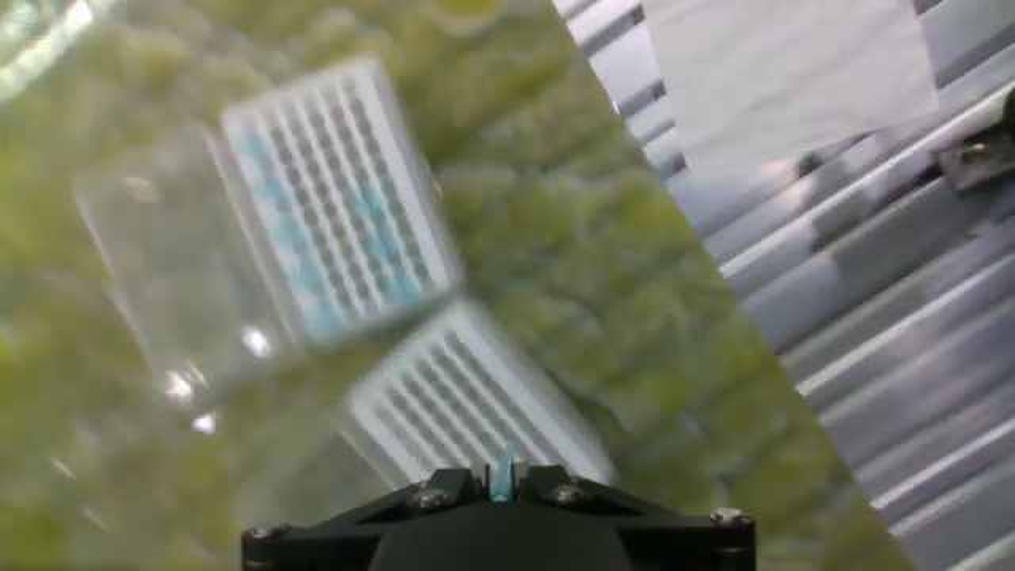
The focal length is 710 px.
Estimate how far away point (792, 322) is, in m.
0.420
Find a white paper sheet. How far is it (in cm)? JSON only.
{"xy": [795, 73], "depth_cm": 40.7}
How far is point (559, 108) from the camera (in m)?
0.423
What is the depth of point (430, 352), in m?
0.386
